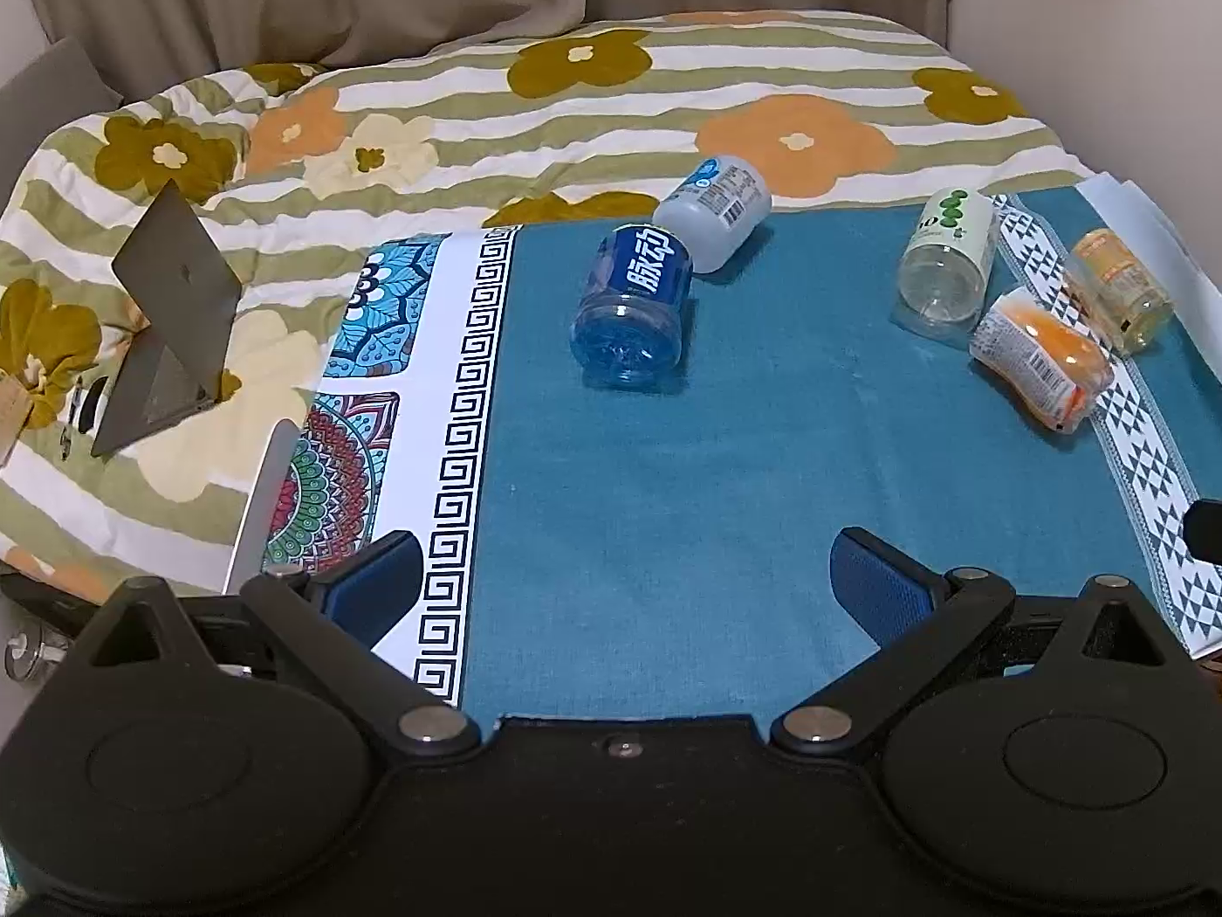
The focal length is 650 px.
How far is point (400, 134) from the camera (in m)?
1.030
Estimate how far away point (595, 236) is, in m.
0.498
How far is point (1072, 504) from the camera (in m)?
0.316
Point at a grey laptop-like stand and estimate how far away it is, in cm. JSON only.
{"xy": [172, 324], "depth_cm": 60.9}
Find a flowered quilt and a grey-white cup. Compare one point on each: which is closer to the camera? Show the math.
Flowered quilt: pixel (552, 114), depth ≈ 99.7 cm
Grey-white cup: pixel (713, 212), depth ≈ 41.9 cm
Comparison: 41.9 < 99.7
Closer to the camera: grey-white cup
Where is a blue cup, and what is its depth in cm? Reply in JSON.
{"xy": [635, 306], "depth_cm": 36.1}
